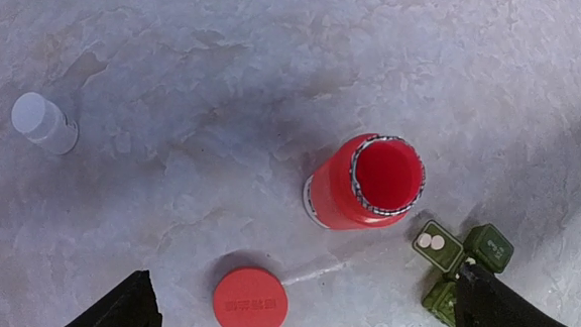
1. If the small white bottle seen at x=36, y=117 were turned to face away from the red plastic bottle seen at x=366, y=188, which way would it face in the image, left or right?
left
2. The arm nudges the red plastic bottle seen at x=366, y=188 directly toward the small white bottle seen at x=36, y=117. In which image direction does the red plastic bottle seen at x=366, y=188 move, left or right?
left
